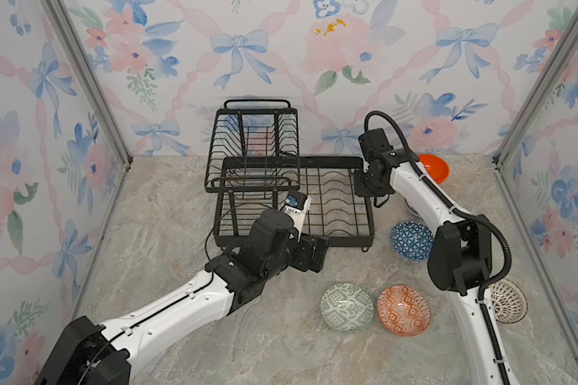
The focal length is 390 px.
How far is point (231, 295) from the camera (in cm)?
56.8
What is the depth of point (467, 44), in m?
0.97
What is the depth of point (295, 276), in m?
0.97
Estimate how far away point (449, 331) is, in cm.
89.0
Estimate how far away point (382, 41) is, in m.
0.97
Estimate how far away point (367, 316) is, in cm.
87.2
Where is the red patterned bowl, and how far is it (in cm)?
(404, 312), 90.4 cm
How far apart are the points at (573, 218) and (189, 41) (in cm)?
103.1
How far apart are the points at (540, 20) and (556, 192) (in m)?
0.43
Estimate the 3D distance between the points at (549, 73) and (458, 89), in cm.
21.3
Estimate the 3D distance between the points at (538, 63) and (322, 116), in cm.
57.0
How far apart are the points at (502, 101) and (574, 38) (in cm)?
22.0
